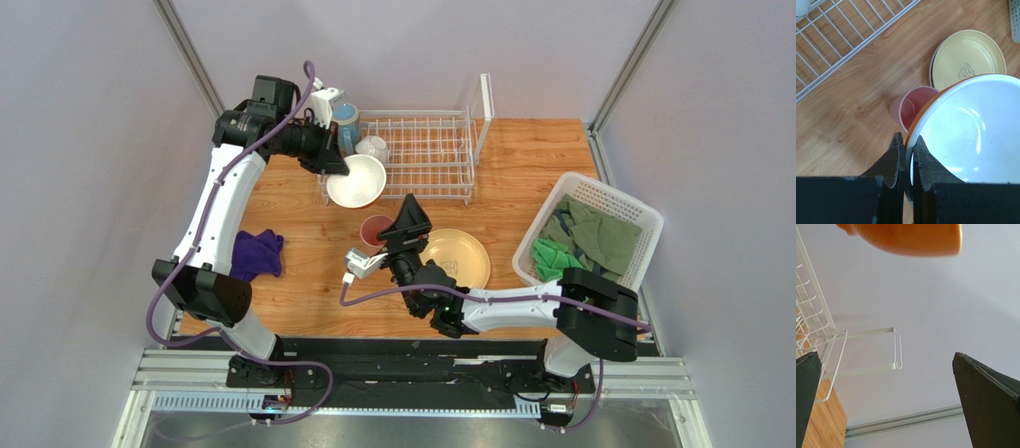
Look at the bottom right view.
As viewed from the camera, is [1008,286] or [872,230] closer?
[872,230]

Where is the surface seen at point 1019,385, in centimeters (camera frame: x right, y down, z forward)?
(4.2, 1.9, 9.4)

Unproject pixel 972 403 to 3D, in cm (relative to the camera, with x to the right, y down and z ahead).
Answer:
(3.1, 3.3, 12.0)

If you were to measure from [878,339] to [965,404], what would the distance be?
0.605 meters

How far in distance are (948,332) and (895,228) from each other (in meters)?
0.624

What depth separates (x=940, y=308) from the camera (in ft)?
2.265

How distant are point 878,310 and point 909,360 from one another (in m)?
0.197

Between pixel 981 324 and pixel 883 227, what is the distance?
0.646 meters

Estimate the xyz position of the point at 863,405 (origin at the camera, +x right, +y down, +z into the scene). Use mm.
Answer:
(-160, 247, 850)

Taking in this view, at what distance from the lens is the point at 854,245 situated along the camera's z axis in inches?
23.08

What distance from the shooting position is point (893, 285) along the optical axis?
0.646 meters

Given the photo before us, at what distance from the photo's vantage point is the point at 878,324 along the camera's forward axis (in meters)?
0.700

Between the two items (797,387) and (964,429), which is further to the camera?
(964,429)

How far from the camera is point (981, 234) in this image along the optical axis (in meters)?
0.600

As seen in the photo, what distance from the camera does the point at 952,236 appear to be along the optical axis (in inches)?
4.84

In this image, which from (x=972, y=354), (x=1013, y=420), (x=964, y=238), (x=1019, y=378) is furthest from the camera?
(x=1019, y=378)

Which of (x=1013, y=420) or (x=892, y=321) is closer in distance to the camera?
(x=1013, y=420)

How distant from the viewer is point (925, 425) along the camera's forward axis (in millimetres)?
862

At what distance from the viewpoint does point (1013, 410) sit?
0.081 metres

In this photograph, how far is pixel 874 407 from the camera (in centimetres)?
85.8

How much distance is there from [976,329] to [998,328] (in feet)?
0.212

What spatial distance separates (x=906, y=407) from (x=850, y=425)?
0.224 metres

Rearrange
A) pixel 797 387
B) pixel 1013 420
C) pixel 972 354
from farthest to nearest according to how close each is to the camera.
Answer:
pixel 972 354 → pixel 797 387 → pixel 1013 420
